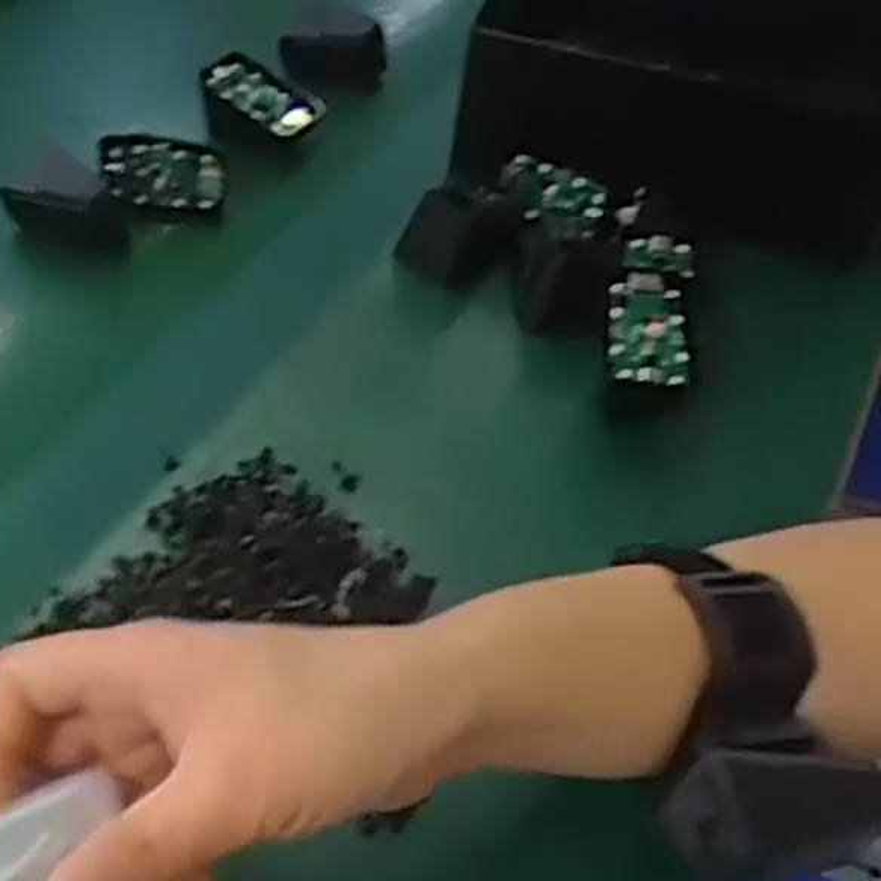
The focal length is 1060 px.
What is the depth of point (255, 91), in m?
0.631
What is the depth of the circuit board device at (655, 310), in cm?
48.1
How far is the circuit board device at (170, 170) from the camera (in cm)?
58.0
